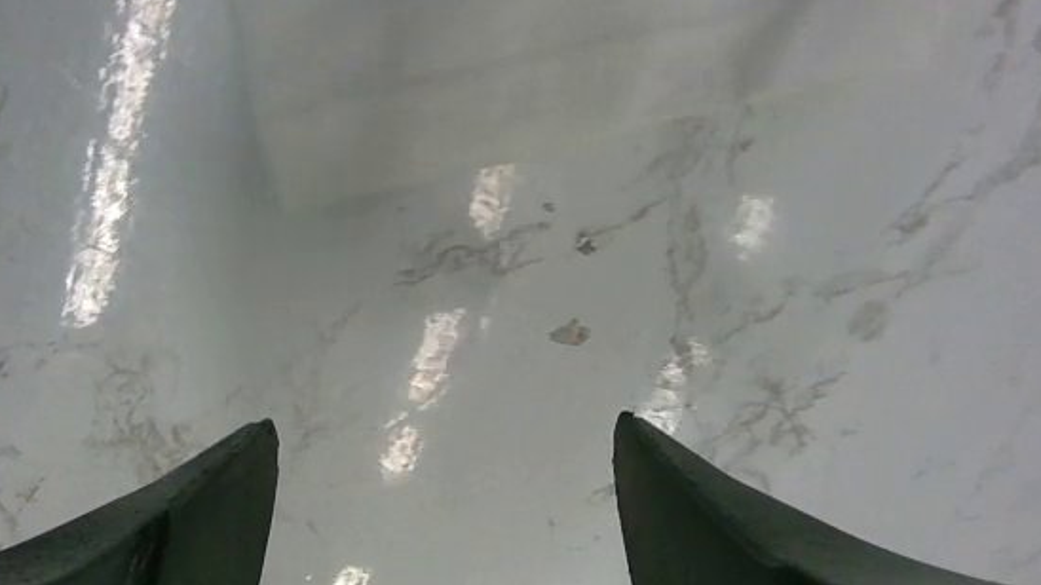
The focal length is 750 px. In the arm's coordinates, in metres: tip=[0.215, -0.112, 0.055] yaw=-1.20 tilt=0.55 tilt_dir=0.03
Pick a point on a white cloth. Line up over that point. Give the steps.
White cloth: at (435, 31)
Going straight down, the gripper lands at: (405, 354)
Offset right in the image ≈ 0.009 m
Offset up in the image ≈ 0.078 m
Image right, in the arm's axes = (cos(yaw), sin(yaw)) = (cos(-1.20), sin(-1.20)) = (0.362, -0.932)
Image up, in the arm's axes = (-sin(yaw), cos(yaw)) = (0.932, 0.362)
Move = offset right · image right + offset up · image up = 0.009 · (0.362, -0.932) + 0.078 · (0.932, 0.362) = (0.076, 0.020) m
Target = tip + move = (0.215, -0.112) + (0.076, 0.020) = (0.291, -0.092) m
Distance to move = √(0.076² + 0.020²) = 0.079 m
Lined up before moving (within 0.02 m)? 0.079 ≥ 0.02, so no
